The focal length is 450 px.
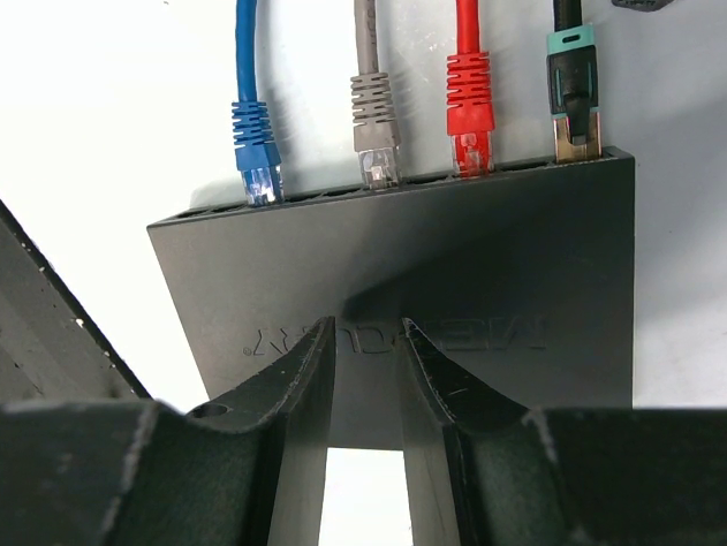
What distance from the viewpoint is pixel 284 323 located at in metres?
0.169

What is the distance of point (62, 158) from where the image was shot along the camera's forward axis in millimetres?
198

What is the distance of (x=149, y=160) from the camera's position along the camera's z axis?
187 millimetres

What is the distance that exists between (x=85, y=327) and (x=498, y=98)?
22.3cm

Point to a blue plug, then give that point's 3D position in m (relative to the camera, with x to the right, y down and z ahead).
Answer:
(254, 141), at (-0.038, -0.045, 0.156)

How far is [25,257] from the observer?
225 mm

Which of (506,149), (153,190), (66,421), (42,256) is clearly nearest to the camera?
(66,421)

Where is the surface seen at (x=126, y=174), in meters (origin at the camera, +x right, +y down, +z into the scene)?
(-0.101, -0.042, 0.193)

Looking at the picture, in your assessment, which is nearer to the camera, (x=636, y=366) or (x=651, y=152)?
(x=651, y=152)

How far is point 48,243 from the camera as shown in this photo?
0.220 meters

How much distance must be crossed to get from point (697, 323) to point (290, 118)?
6.24 inches

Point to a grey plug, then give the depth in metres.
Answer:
(375, 123), 0.141 metres

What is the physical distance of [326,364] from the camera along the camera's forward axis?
120 millimetres

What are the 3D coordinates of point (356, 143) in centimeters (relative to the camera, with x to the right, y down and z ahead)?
(-0.2, -4.1, 14.4)

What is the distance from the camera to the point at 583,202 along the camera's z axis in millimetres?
125

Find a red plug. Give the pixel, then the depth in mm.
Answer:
[469, 105], 131 mm

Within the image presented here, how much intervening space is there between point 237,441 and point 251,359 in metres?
0.141

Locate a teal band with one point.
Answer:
(570,46)

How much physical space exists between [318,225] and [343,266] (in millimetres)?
16

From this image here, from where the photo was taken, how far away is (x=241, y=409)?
0.249 feet
